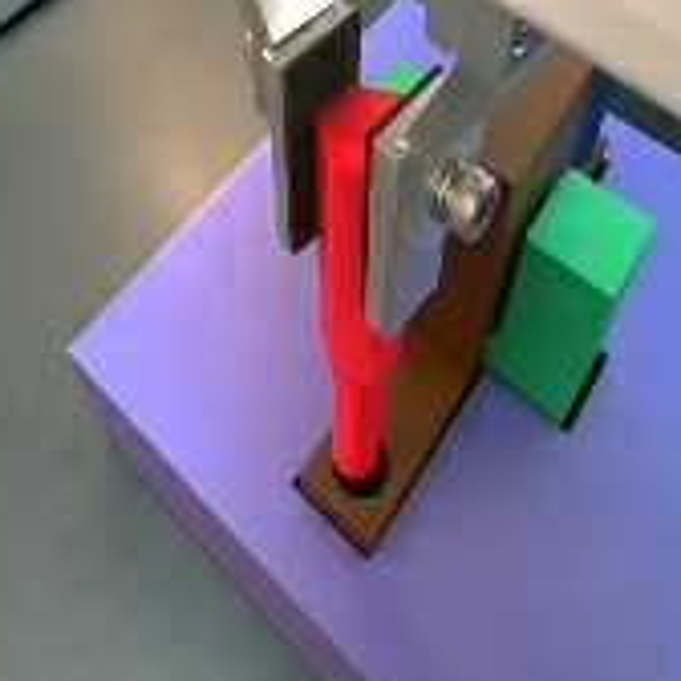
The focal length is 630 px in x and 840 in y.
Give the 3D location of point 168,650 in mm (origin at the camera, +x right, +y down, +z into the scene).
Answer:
(-69, 93, 246)

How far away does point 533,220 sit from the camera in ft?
0.692

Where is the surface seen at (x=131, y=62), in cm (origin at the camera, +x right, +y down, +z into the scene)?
(-13.4, -13.3, 40.7)

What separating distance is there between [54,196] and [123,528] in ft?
0.539

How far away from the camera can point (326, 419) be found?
0.762ft

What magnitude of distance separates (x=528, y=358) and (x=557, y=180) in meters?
0.046

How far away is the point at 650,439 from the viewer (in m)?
0.230

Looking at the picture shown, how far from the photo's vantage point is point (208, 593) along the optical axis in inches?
10.10

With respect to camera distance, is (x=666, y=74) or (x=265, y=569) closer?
(x=666, y=74)

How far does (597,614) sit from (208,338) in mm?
157

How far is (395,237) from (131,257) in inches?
9.31

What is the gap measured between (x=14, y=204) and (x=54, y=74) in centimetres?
8.5

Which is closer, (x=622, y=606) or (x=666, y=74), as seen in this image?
(x=666, y=74)

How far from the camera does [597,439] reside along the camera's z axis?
9.05 inches

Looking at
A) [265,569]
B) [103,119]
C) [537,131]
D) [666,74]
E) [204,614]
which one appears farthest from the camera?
[103,119]

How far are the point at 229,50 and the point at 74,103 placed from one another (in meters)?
0.099

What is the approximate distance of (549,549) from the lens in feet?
0.691

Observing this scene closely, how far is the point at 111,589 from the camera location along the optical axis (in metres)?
0.256

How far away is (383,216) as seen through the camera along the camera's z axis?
0.132 meters

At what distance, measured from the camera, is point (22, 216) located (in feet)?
1.141

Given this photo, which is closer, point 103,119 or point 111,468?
point 111,468

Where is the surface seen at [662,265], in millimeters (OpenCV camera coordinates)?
(133, -23, 266)

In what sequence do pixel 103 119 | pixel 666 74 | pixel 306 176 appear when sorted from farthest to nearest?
pixel 103 119 > pixel 306 176 > pixel 666 74
